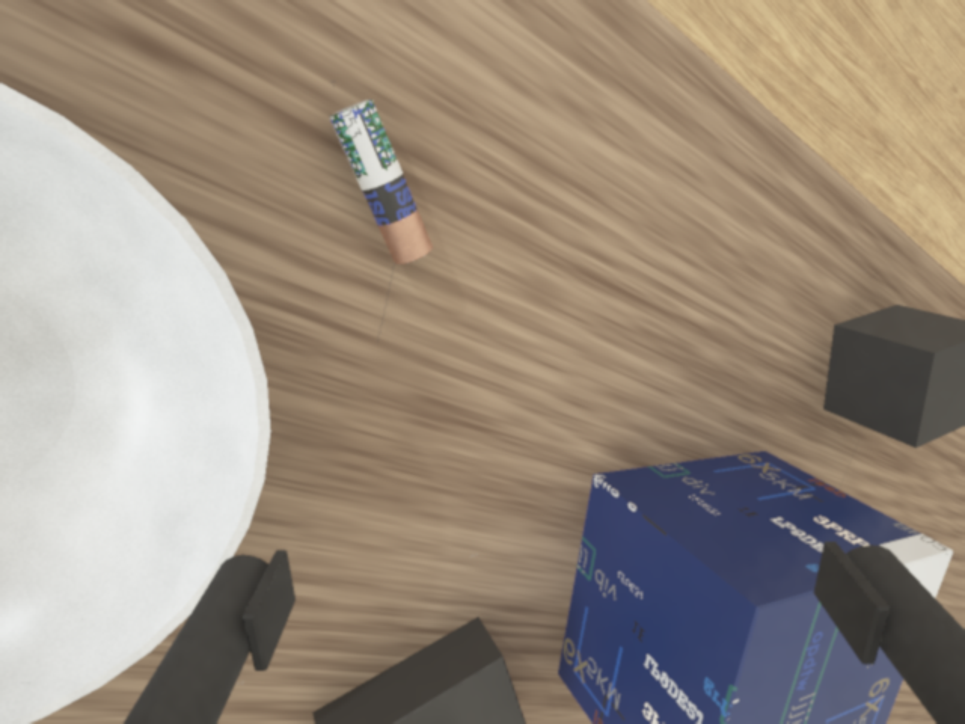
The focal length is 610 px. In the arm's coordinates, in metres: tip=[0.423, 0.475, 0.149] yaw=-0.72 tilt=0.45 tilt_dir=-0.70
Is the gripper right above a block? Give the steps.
Block: at (899, 373)
Spot straight below the gripper: (384, 374)
Offset right in the picture ≈ 0.250 m
Offset up in the picture ≈ -0.036 m
Picture right, in the arm's axes = (cos(yaw), sin(yaw)) = (cos(-0.72), sin(-0.72)) = (0.752, -0.659)
Picture up, in the arm's axes = (-sin(yaw), cos(yaw)) = (0.659, 0.752)
Move = offset right · picture right + offset up · picture up = 0.250 · (0.752, -0.659) + (-0.036) · (0.659, 0.752) = (0.164, -0.192) m
Target = tip + move = (0.423, 0.475) + (0.164, -0.192) = (0.587, 0.283) m
Length of the move = √(0.164² + (-0.192)²) = 0.253 m
Lined up (within 0.02 m)? 0.253 ≥ 0.02, so no
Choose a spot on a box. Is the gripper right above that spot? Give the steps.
Box: at (724, 598)
Spot straight below the gripper: (384, 374)
Offset right in the picture ≈ 0.094 m
Offset up in the picture ≈ -0.075 m
Picture right, in the arm's axes = (cos(yaw), sin(yaw)) = (cos(-0.72), sin(-0.72)) = (0.752, -0.659)
Picture up, in the arm's axes = (-sin(yaw), cos(yaw)) = (0.659, 0.752)
Move = offset right · picture right + offset up · picture up = 0.094 · (0.752, -0.659) + (-0.075) · (0.659, 0.752) = (0.021, -0.118) m
Target = tip + move = (0.423, 0.475) + (0.021, -0.118) = (0.444, 0.357) m
Length of the move = √(0.021² + (-0.118)²) = 0.120 m
Lined up (within 0.02 m)? 0.120 ≥ 0.02, so no
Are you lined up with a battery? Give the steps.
Battery: at (382, 181)
Spot straight below the gripper: (384, 374)
Offset right in the picture ≈ 0.002 m
Offset up in the picture ≈ 0.069 m
Picture right, in the arm's axes = (cos(yaw), sin(yaw)) = (cos(-0.72), sin(-0.72)) = (0.752, -0.659)
Picture up, in the arm's axes = (-sin(yaw), cos(yaw)) = (0.659, 0.752)
Move = offset right · picture right + offset up · picture up = 0.002 · (0.752, -0.659) + 0.069 · (0.659, 0.752) = (0.047, 0.051) m
Target = tip + move = (0.423, 0.475) + (0.047, 0.051) = (0.470, 0.526) m
Length of the move = √(0.047² + 0.051²) = 0.069 m
Lined up (within 0.02 m)? 0.069 ≥ 0.02, so no
